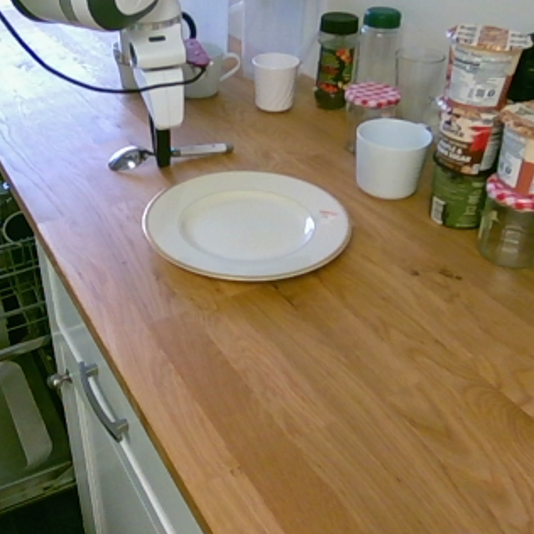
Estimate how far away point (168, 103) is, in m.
0.837
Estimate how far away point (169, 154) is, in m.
0.953
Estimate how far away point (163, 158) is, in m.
0.955
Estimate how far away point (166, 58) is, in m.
0.817
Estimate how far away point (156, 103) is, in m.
0.834
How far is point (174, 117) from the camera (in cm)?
84.8
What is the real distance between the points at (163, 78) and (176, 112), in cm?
4.6
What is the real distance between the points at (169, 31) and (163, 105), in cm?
9.9
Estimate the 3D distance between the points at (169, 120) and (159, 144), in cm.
9.3
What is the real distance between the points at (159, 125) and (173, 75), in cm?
6.7
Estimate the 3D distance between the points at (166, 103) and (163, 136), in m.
0.096
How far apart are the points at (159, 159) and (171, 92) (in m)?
0.146
